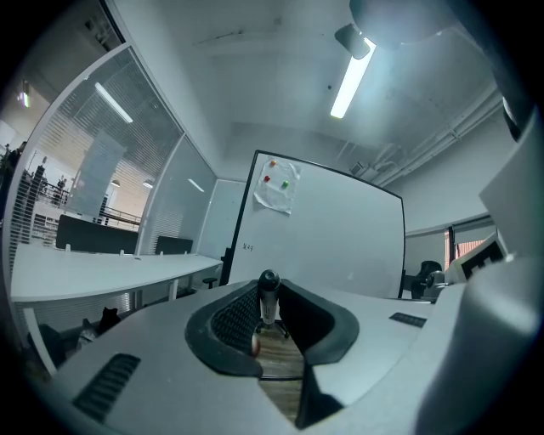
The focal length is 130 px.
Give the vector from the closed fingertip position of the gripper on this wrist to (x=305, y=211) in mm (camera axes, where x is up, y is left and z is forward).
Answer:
(92, -177, 529)

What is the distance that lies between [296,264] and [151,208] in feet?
5.043

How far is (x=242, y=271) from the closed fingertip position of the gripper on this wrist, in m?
0.502

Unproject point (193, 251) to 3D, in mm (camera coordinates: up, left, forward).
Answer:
(-577, 1349, 2060)

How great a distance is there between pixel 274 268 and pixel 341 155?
276.2 cm

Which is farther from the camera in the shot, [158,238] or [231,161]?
[231,161]

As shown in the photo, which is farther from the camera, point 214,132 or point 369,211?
point 214,132

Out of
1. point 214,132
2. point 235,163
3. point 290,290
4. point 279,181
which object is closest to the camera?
point 290,290

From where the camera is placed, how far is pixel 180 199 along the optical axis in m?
1.568

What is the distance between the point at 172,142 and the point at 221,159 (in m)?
1.288

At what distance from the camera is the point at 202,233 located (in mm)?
2246

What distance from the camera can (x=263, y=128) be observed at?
8.149 ft

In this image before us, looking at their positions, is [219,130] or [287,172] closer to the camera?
[287,172]

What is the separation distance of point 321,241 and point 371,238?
35.7cm

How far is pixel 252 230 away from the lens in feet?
1.955

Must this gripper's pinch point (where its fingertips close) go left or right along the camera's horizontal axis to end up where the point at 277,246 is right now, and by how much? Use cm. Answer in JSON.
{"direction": "right", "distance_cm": 3.1}

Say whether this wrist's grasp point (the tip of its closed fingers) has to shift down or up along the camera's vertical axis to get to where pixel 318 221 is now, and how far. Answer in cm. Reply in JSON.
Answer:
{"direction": "up", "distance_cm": 4.0}

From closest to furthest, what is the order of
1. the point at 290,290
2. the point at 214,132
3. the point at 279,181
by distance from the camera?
the point at 290,290 → the point at 279,181 → the point at 214,132

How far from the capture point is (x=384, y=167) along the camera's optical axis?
1.923 meters

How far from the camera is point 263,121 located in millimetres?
2283

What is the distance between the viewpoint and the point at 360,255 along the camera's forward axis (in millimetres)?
626

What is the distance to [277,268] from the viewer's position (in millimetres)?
575

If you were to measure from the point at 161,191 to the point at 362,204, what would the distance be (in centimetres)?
189.2

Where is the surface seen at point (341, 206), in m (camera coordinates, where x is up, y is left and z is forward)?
(0.067, -0.405, 0.667)

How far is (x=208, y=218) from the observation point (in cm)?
230.3

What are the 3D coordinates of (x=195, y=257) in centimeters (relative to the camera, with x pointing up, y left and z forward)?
(-62.0, 118.2, 186.7)

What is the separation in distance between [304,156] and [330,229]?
2.190m
